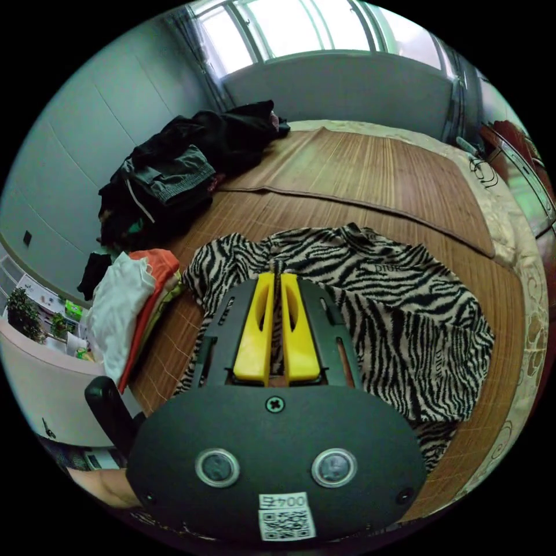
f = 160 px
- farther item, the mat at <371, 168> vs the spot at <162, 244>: The spot at <162, 244>
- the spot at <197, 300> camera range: 0.346 meters
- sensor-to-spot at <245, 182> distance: 0.529 meters
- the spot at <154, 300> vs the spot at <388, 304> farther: The spot at <154, 300>
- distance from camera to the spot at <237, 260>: 0.340 meters
